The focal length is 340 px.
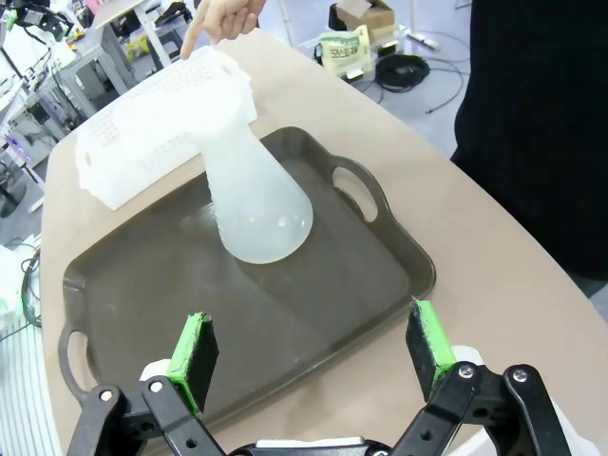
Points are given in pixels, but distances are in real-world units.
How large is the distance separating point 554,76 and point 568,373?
281 millimetres

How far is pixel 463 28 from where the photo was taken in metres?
2.217

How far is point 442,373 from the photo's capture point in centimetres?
9.3

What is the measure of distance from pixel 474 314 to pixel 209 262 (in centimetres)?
28.8

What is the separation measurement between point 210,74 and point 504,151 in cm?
52.3

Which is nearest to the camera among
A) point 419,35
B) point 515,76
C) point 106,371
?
point 515,76

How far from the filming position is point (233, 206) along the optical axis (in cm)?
29.8

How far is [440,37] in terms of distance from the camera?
2163 millimetres

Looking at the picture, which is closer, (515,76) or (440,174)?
(515,76)

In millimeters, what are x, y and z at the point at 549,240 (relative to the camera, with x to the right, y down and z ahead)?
(311, 5, 362)

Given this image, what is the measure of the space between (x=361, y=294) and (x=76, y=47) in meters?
2.601

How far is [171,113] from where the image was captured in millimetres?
498

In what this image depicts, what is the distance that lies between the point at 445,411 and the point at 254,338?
0.895 ft

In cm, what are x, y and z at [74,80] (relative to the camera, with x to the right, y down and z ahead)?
(-148.7, -101.1, 171.1)

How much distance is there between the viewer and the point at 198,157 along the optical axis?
0.496 meters

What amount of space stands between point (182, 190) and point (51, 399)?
1.104ft

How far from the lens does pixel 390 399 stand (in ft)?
0.895

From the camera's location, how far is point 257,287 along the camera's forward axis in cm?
35.5

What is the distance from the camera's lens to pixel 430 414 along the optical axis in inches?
2.84

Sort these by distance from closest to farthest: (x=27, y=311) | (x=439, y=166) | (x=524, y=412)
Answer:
(x=524, y=412)
(x=439, y=166)
(x=27, y=311)

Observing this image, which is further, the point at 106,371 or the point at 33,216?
the point at 33,216

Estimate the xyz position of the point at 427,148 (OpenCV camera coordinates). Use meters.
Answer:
(0.159, -0.114, 0.417)

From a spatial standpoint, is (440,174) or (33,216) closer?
(440,174)
